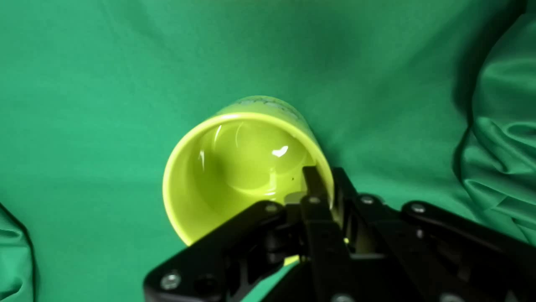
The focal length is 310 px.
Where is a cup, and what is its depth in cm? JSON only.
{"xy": [239, 158], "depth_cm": 22.6}
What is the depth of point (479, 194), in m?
0.235
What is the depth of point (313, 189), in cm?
14.1
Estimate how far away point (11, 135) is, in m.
0.246
